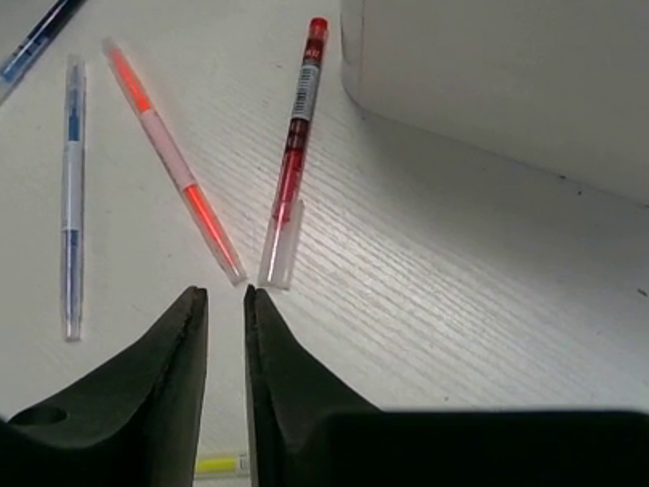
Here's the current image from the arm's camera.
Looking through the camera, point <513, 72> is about 0.242m away.
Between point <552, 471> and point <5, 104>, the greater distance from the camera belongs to point <5, 104>.
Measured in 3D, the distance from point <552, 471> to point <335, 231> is 0.270m.
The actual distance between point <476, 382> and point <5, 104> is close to 0.280m.
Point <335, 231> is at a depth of 0.303m.
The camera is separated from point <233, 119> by 0.320m.
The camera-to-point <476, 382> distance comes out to 0.284m.
